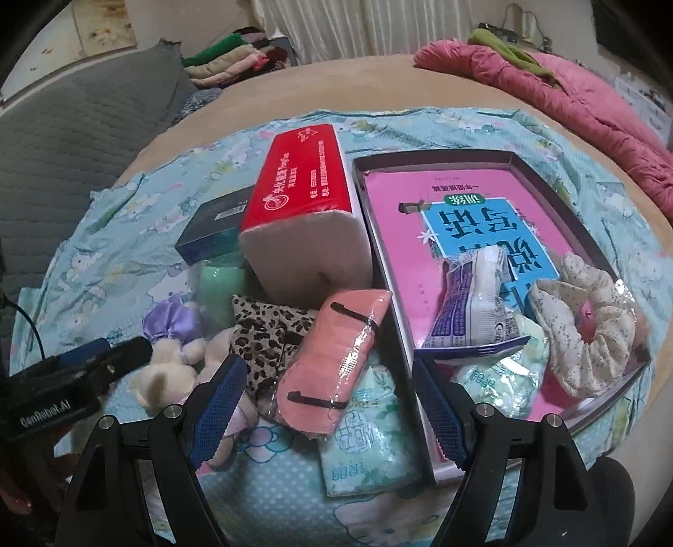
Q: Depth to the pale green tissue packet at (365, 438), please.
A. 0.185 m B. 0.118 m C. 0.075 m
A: B.
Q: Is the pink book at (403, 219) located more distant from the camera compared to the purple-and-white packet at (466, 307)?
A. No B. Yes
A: B.
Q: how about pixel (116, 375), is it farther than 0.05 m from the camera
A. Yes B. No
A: A.
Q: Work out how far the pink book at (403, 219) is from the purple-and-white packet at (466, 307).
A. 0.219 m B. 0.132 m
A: B.
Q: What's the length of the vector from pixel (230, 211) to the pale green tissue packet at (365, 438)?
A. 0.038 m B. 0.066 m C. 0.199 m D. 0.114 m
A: C.
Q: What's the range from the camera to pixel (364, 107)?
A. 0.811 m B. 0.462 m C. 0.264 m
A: B.
